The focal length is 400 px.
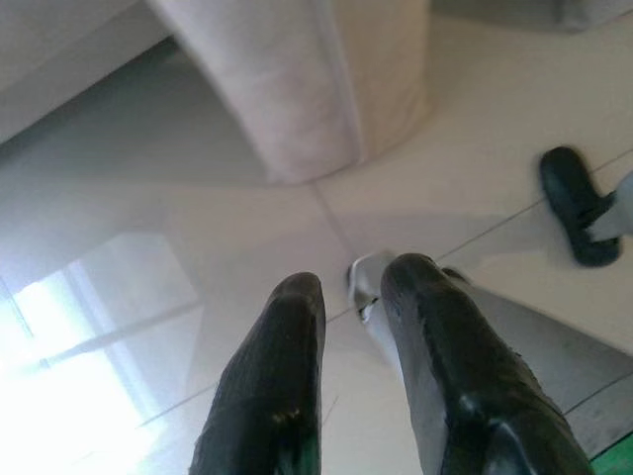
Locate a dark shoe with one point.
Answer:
(579,203)

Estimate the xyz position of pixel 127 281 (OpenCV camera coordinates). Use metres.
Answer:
(-0.341, 0.075, 0.711)

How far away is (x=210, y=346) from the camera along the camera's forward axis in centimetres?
68.2

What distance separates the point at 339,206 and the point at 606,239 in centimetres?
41.2

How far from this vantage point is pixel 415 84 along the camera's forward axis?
0.489 m

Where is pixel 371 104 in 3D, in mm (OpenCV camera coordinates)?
(66, -161, 467)

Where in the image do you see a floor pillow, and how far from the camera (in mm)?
(316, 89), 411 mm

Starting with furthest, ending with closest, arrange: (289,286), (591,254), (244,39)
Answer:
(591,254) → (244,39) → (289,286)

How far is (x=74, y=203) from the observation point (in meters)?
0.800

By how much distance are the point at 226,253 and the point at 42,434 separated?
1.495 feet

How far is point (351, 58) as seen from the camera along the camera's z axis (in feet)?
1.260

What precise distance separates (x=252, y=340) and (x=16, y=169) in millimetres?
1032

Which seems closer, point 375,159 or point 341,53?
point 341,53

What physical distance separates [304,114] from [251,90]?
0.074 meters

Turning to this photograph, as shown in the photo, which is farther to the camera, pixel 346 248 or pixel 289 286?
pixel 346 248

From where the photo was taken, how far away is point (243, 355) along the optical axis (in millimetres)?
67

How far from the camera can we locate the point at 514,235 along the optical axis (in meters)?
0.631

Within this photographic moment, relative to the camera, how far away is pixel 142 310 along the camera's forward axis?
0.698 m

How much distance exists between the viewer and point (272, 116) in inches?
17.60
